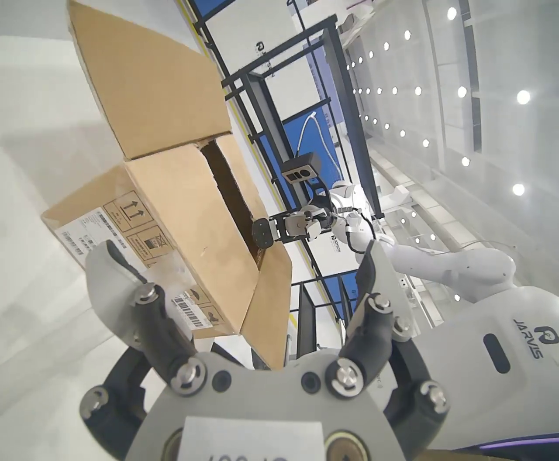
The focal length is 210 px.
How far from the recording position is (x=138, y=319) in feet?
0.236

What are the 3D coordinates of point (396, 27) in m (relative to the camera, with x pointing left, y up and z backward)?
(-2.725, 4.362, -4.012)

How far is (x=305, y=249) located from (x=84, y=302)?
12.858ft

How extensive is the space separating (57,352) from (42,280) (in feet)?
0.273

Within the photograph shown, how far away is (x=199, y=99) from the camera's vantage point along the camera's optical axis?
0.310 metres

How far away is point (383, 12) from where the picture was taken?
13.352 feet

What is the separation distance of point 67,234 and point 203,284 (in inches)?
7.05

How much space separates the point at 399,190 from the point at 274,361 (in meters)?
6.291

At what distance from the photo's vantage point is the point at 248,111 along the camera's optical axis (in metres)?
2.827

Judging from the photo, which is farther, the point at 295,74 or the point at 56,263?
the point at 295,74

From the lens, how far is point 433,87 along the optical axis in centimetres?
394.4

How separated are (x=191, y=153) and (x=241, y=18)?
306.9cm

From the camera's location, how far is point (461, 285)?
0.497m

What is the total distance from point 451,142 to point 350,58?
3.135 meters

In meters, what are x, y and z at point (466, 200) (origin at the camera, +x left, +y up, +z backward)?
(-4.462, 0.770, -4.444)

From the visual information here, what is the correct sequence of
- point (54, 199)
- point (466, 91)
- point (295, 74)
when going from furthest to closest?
1. point (466, 91)
2. point (295, 74)
3. point (54, 199)

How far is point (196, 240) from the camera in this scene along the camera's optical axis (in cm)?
24.0

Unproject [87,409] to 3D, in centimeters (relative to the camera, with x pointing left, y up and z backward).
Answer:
(5.6, -5.5, -5.9)

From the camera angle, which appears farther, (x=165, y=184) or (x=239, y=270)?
(x=239, y=270)

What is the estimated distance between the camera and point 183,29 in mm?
2086

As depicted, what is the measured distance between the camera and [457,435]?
304 mm

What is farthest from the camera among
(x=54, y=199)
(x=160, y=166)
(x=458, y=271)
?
(x=458, y=271)
